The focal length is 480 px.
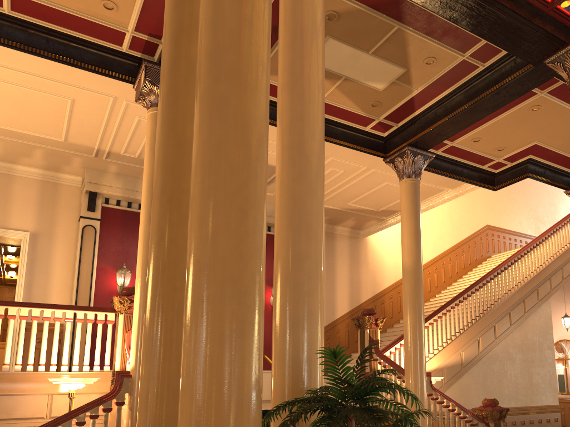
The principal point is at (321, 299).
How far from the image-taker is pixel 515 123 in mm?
8164

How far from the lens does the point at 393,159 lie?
854cm

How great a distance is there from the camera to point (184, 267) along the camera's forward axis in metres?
2.76

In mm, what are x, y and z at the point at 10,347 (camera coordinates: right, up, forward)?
(-3931, -600, 6094)

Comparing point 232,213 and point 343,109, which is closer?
point 232,213

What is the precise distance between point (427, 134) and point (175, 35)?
5648 millimetres

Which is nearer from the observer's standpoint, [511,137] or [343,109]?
[343,109]

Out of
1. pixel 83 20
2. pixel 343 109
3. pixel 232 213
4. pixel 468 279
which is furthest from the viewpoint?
pixel 468 279

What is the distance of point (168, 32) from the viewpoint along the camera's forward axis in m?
3.03

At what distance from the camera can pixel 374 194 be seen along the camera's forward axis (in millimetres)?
11452

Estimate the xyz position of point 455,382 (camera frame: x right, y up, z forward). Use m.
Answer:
(2.78, -1.73, 10.10)

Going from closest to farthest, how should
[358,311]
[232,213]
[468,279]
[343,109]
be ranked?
1. [232,213]
2. [343,109]
3. [358,311]
4. [468,279]

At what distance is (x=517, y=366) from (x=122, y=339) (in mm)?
8666

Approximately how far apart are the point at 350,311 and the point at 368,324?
15.3 feet

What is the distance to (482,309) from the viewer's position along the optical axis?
10817 mm

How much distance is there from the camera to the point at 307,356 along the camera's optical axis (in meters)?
3.10

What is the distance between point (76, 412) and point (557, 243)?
11892 millimetres

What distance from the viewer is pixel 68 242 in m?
10.1

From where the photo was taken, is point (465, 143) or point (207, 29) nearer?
point (207, 29)

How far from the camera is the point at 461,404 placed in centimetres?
1013

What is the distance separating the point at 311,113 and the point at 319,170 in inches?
16.1

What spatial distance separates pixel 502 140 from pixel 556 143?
1.05 meters

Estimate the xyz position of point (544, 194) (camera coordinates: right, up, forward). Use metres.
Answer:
(8.83, 4.24, 19.47)
